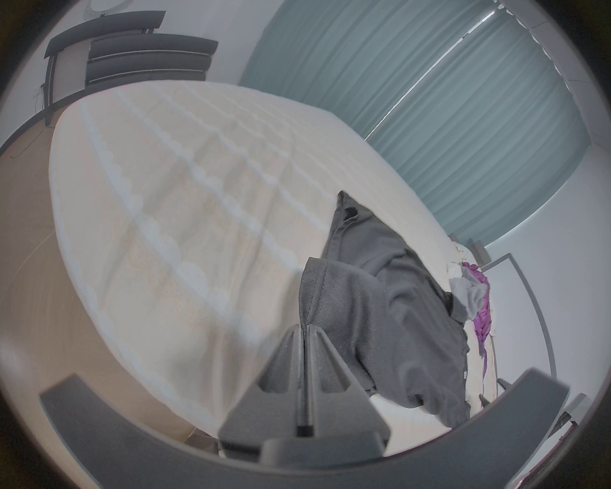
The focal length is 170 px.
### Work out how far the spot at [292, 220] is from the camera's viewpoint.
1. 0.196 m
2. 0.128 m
1

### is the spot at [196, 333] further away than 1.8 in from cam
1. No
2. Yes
2

